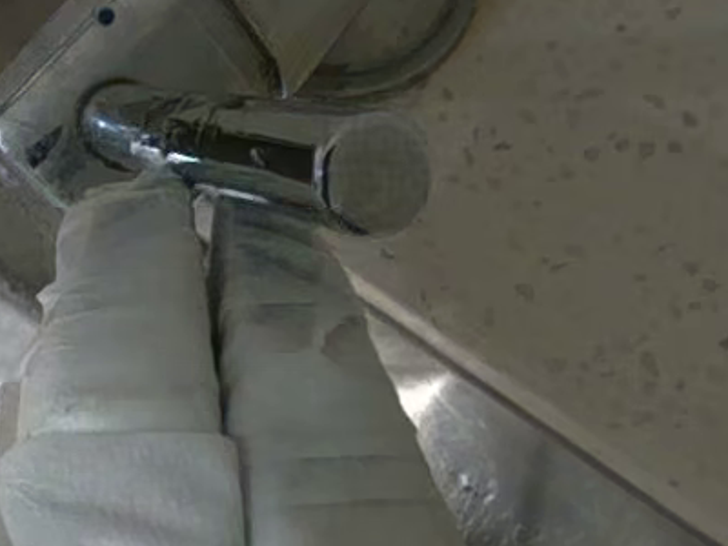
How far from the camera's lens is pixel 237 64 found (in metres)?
0.169

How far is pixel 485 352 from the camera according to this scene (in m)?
0.223

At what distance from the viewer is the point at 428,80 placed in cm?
24.0

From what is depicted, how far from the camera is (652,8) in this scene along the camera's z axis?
247mm

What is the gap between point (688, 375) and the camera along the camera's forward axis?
224 mm

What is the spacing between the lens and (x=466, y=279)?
0.227 m

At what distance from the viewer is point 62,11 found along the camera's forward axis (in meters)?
0.162

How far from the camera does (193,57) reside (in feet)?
0.545

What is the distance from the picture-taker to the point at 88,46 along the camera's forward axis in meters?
0.162
